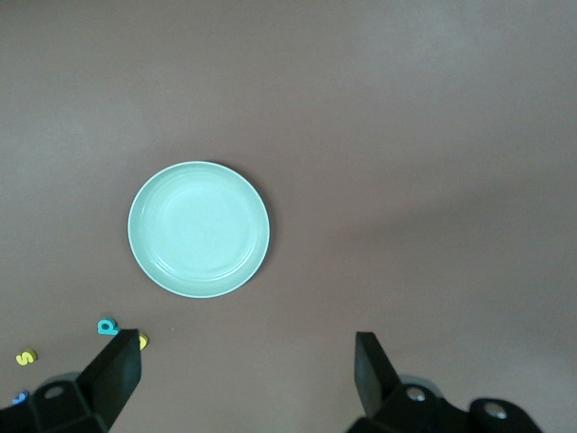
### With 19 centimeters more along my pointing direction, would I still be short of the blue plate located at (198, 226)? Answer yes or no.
Yes

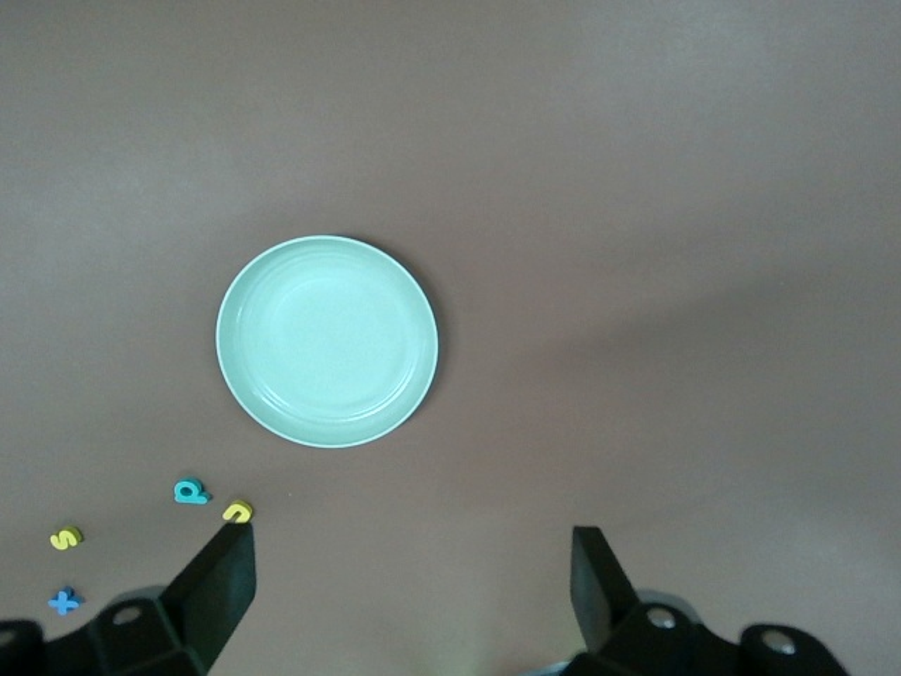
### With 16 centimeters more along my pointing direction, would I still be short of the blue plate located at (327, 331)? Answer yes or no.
Yes

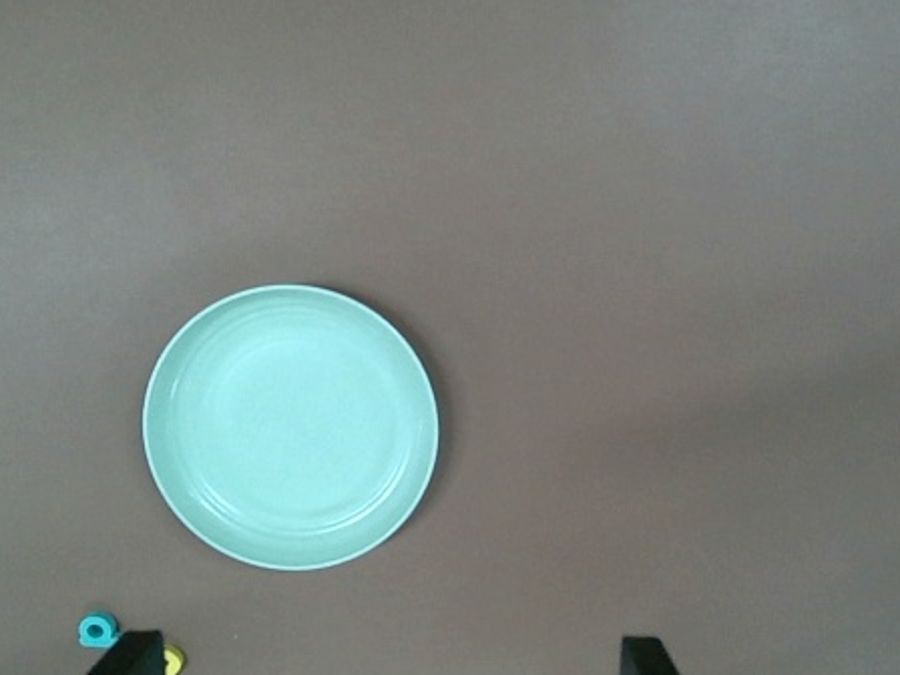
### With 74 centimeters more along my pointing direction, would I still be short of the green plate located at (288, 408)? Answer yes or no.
No

